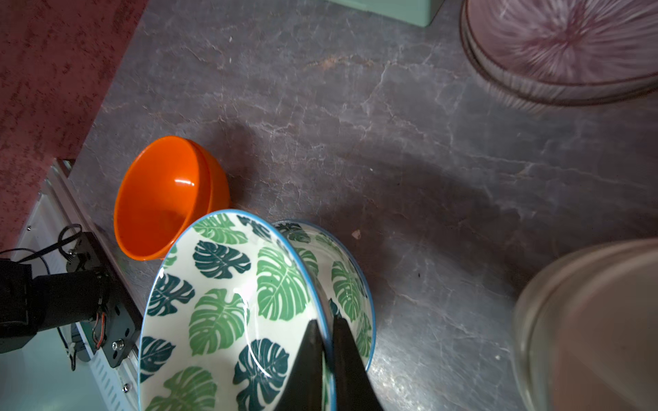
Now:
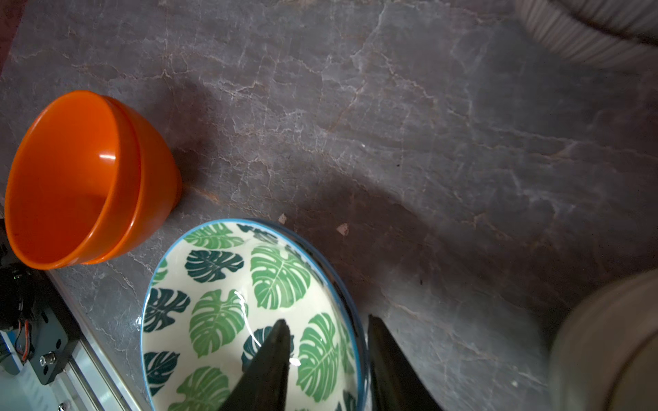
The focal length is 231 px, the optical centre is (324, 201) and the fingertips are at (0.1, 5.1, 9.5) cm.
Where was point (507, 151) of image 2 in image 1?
[481, 172]
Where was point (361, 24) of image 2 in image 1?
[368, 80]
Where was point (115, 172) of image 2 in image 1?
[195, 194]
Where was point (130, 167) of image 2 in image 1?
[204, 190]
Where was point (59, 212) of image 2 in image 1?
[148, 223]
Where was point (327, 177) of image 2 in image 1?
[343, 194]
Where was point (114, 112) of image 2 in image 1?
[195, 151]
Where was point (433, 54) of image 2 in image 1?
[422, 101]
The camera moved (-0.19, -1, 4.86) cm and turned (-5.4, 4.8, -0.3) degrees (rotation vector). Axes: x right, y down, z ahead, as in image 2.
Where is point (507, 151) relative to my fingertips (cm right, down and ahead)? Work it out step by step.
In image 1: (481, 172)
Lens distortion: small
Corrected for the turn = (481, 172) rotated by (5.4, -4.8, 0.3) degrees = (457, 152)
Parallax in x = 457 - 507 = -50 px
Pixels from centre = 457 - 324 = 133 px
Depth = (focal length * move right - pixels from centre * move ahead) / parallax = (231 * (-0.19) - 133 * 4.86) / (-50) = (-43.89 - 646.38) / (-50) = -690.27 / (-50) = 13.8 cm
Right of the camera: about 11.0 cm
Down from the camera: about -2.8 cm
Offset = (right, down, depth) - fingertips = (11.0, -2.8, 13.8) - (0.1, 5.1, 9.5) = (10.9, -7.9, 4.3) cm
Between the fingers? no
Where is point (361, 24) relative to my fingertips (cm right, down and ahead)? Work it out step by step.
In image 1: (368, 80)
Lens distortion: small
Corrected for the turn = (368, 80) rotated by (5.4, -4.8, 0.3) degrees = (351, 53)
Parallax in y = 53 - 24 = 29 px
Pixels from centre = 53 - 201 = -148 px
Depth = (focal length * move down - pixels from centre * move ahead) / parallax = (231 * (-1) - (-148) * 4.86) / 29 = (-231 - (-719.28)) / 29 = 488.28 / 29 = 16.8 cm
Right of the camera: about 2.7 cm
Down from the camera: about -12.0 cm
Offset = (right, down, depth) - fingertips = (2.7, -12.0, 16.8) - (0.1, 5.1, 9.5) = (2.6, -17.1, 7.3) cm
Between the fingers? no
